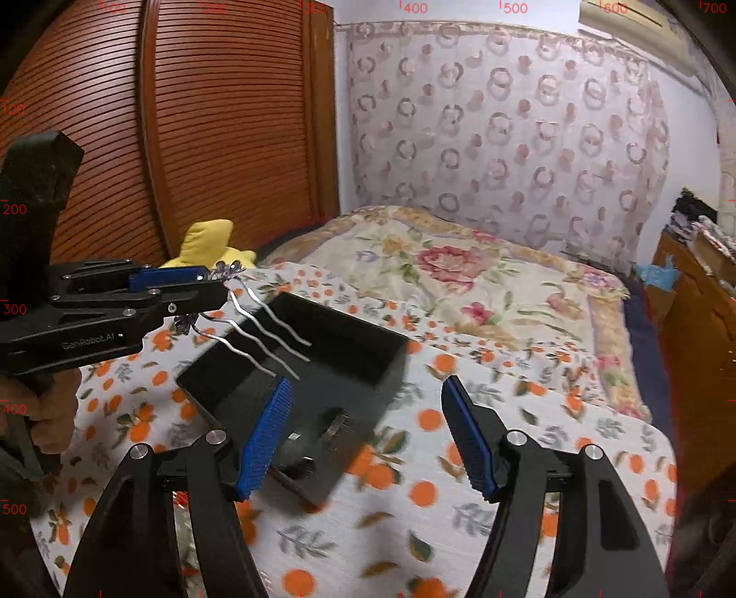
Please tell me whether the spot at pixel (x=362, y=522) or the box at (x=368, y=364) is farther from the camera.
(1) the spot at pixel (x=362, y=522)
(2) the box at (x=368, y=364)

2

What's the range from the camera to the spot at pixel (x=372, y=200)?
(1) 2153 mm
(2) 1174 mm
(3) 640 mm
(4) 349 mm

1

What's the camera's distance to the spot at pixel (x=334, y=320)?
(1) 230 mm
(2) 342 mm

1

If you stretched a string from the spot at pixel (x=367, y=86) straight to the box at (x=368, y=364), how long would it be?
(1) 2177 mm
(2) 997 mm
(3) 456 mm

1

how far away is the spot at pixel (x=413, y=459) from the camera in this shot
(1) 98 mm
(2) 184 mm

2

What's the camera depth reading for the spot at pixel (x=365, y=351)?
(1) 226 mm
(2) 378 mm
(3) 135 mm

1

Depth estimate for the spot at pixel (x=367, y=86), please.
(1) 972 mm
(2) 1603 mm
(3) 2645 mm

2

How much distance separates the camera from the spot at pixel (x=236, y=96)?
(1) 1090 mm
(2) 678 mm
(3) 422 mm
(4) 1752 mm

2

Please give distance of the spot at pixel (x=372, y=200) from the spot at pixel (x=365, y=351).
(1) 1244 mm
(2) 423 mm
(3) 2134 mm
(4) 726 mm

3

